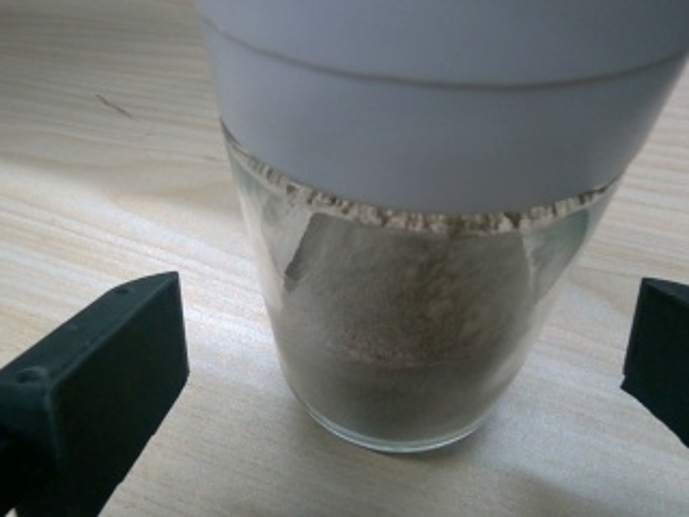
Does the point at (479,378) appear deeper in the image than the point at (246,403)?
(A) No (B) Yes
(A) No
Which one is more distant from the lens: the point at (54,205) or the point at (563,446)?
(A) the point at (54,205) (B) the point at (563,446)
(A) the point at (54,205)
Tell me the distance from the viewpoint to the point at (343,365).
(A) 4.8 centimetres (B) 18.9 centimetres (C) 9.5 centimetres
(C) 9.5 centimetres
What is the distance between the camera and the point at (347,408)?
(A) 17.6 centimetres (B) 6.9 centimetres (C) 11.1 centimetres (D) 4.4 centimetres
(C) 11.1 centimetres
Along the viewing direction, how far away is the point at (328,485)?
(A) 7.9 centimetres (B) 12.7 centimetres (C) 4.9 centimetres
(B) 12.7 centimetres
